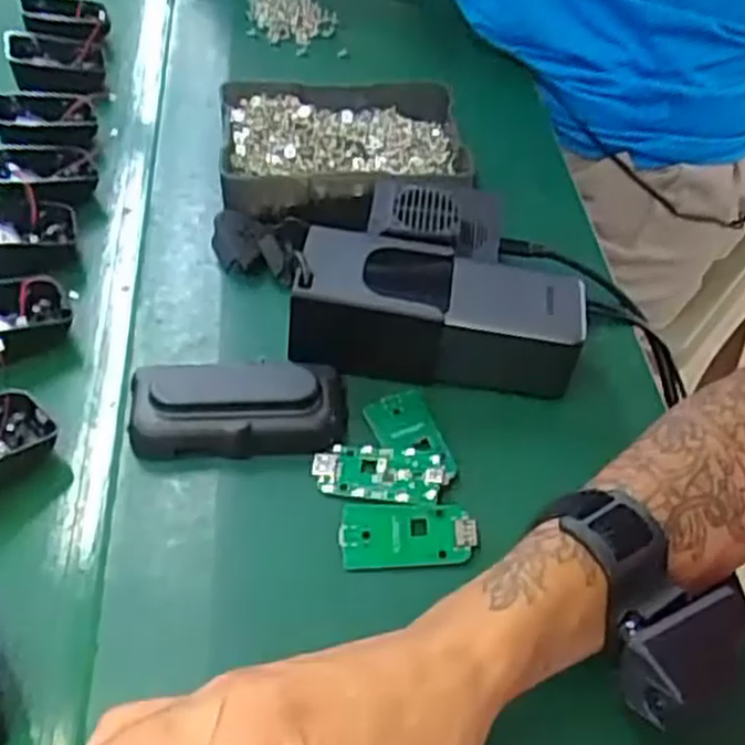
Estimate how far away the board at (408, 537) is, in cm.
40.9
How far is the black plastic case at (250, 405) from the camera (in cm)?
44.2
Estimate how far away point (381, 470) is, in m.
0.430
